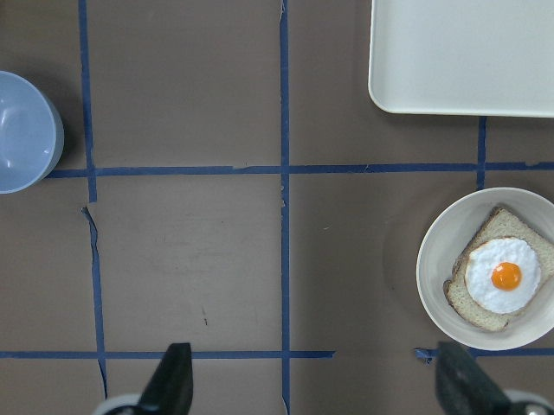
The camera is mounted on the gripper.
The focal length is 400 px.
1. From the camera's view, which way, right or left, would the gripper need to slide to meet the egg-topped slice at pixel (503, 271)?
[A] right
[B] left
A
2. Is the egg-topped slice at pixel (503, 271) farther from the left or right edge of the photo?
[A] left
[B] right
A
